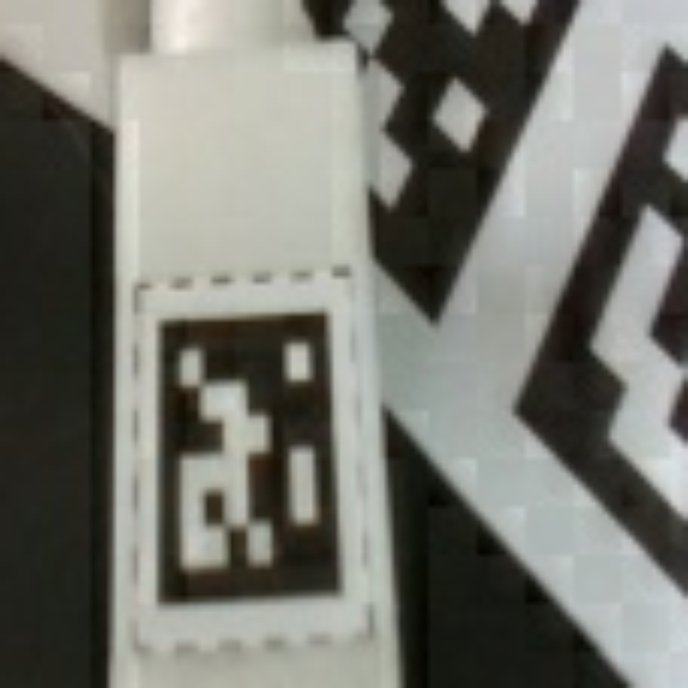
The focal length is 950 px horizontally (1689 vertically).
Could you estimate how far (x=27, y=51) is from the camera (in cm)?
15.0

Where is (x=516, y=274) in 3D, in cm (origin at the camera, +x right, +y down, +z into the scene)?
(2.6, -0.6, 15.0)

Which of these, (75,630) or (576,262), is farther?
(576,262)

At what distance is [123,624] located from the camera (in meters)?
0.097

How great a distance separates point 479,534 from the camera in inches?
5.40

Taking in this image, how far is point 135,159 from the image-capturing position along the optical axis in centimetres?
11.4

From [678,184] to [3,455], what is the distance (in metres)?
0.107

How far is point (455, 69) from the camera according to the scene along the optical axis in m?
0.160

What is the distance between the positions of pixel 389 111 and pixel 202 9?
0.127 ft

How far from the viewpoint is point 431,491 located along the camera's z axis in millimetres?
138

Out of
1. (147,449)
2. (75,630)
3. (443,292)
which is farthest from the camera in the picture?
(443,292)

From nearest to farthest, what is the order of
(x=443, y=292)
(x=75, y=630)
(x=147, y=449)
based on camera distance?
1. (x=147, y=449)
2. (x=75, y=630)
3. (x=443, y=292)

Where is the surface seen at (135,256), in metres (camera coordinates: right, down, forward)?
(-0.024, -0.006, 0.110)

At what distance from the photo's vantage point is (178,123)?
116mm

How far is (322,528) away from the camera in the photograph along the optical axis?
0.103 m

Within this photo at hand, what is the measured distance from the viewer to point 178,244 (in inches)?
4.38

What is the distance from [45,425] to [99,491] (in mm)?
10

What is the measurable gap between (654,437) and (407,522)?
0.122ft

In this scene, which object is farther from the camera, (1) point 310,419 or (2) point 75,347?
(2) point 75,347

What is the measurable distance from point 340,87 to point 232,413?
1.13 inches

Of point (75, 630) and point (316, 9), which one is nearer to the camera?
point (75, 630)

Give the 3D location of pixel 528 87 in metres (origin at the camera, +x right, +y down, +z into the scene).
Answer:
(0.030, -0.023, 0.161)

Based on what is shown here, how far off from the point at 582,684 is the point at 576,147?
0.166ft
